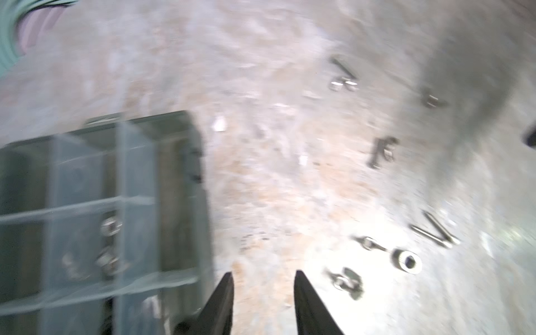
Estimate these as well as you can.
The axial distance from the jaws to the screw at 442,242 is 82 millimetres.
The side offset from the fingertips to the screw at 442,242 works out to 187 millimetres right.
